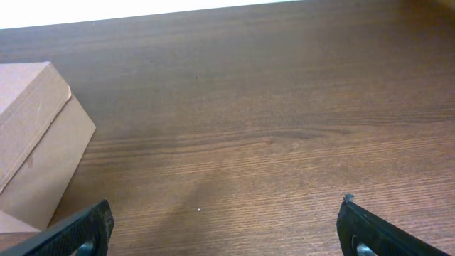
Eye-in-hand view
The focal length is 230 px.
The distance from the fingertips to the box at column 30, row 195 is 20.4 centimetres.
